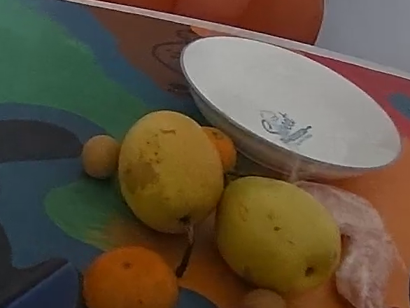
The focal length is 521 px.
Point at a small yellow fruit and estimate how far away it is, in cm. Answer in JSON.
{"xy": [101, 155], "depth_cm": 31.3}
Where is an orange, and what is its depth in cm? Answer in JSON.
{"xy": [130, 288], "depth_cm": 22.0}
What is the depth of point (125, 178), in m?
0.28
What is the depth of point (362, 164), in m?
0.41
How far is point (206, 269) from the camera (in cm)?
29.1
